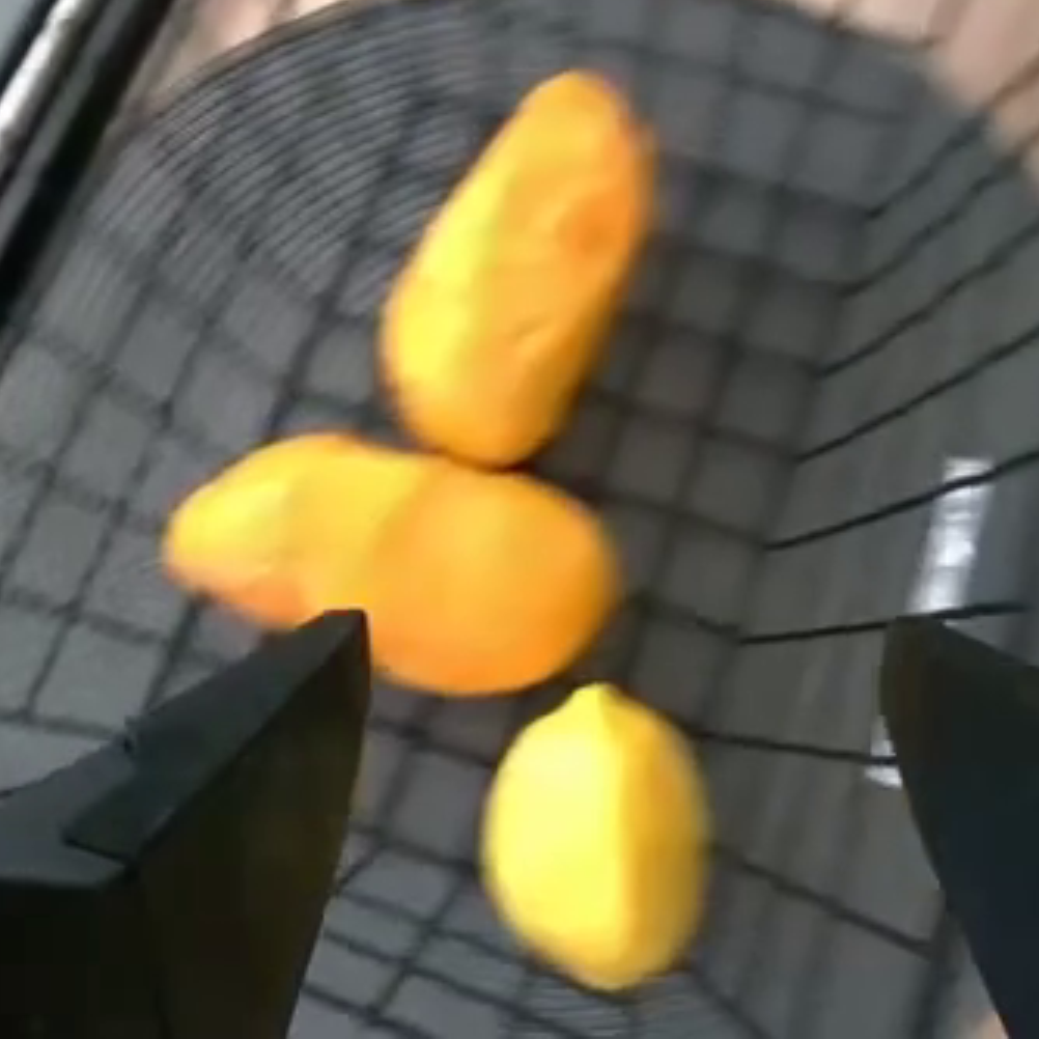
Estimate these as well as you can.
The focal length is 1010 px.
To blur out the part of the basket at pixel (853,449) for privacy, which half of the image can stay sharp, left or right?
A: right
B: left
Answer: B
In an unaltered print of this photo, which half, right or left, should you tell a friend to check for the part of the basket at pixel (853,449)?
A: left
B: right
Answer: B
